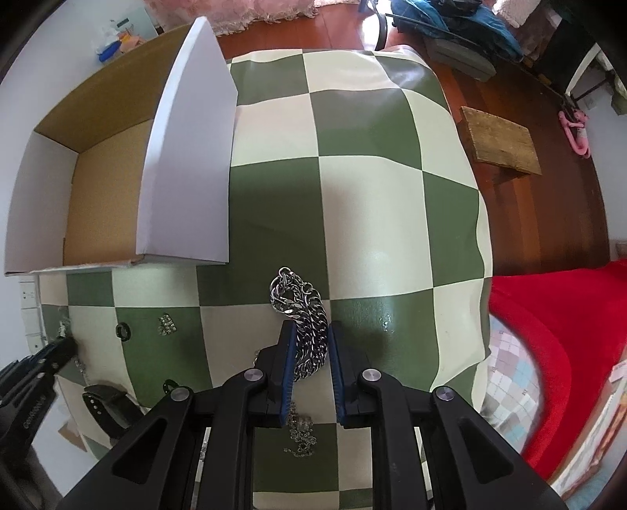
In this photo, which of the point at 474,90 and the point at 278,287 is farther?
the point at 474,90

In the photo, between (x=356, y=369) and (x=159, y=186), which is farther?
(x=356, y=369)

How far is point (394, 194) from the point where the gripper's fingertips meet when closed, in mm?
93

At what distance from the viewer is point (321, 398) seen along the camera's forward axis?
0.416 ft

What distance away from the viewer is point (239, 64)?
17.2 centimetres

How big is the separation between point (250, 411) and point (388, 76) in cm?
25.5

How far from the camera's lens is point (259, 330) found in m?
0.127

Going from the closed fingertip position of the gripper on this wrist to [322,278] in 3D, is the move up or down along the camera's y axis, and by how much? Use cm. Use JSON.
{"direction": "up", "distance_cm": 3.0}

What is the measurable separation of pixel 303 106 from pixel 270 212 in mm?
88

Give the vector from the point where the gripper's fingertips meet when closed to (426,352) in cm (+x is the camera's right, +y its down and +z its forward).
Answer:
(7.2, 1.9, 0.6)

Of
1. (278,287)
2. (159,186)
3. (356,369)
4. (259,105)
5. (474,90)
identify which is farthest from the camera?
(474,90)

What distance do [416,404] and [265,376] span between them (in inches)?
2.04

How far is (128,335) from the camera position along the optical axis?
127mm

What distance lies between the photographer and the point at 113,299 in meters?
0.128

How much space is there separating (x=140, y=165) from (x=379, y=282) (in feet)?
0.577

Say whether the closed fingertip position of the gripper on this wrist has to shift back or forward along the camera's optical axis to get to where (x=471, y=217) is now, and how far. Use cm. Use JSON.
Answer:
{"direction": "forward", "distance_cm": 3.7}

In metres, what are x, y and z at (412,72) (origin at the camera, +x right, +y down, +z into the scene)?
(0.102, -0.196, 0.169)

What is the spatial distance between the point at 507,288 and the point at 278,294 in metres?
0.401

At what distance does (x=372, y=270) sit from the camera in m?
0.128

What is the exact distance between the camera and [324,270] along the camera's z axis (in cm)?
12.7

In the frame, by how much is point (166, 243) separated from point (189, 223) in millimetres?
18

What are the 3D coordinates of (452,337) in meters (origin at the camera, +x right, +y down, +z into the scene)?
(0.102, 0.052, 0.148)

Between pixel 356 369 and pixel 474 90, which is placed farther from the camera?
pixel 474 90

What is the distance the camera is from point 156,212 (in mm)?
57

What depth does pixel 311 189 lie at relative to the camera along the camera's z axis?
0.416ft

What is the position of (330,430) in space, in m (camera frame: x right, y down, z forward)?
(0.012, 0.104, 0.127)

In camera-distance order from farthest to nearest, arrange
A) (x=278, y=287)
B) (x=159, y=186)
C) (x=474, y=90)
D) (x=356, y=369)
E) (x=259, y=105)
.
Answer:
(x=474, y=90), (x=259, y=105), (x=278, y=287), (x=356, y=369), (x=159, y=186)
